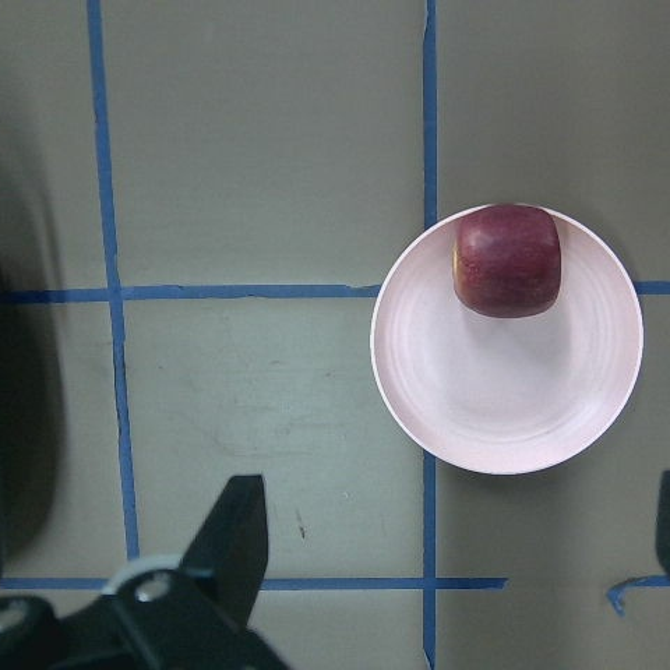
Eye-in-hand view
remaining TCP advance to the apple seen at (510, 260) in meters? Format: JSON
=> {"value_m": 0.266}
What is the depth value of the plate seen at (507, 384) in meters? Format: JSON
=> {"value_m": 0.499}
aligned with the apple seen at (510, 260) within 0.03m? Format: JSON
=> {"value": false}
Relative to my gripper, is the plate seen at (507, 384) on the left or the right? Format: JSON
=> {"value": "right"}
